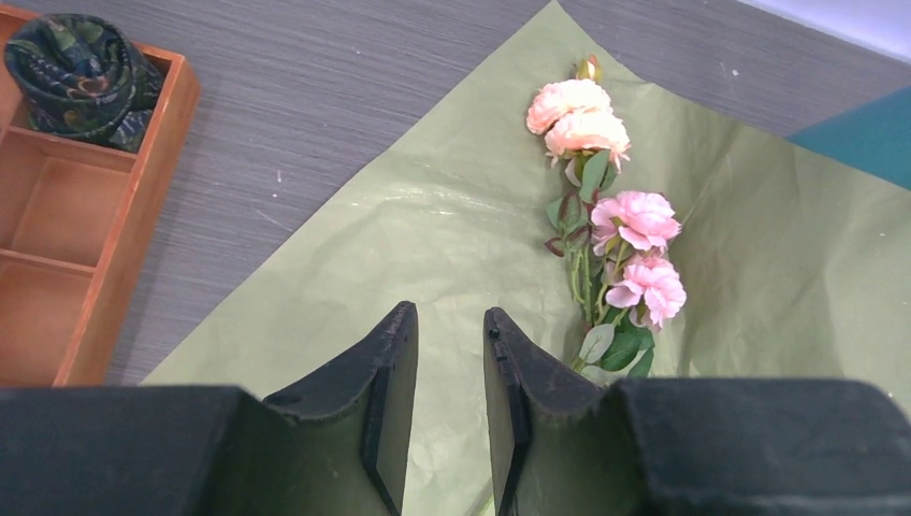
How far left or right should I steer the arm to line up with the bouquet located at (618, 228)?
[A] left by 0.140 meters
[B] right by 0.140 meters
[B]
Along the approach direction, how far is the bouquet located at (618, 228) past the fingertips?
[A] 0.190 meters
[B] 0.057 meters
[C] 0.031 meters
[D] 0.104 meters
[A]
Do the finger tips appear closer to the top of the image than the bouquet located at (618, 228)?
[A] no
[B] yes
[A]
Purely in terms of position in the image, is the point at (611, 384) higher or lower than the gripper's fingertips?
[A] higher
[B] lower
[B]
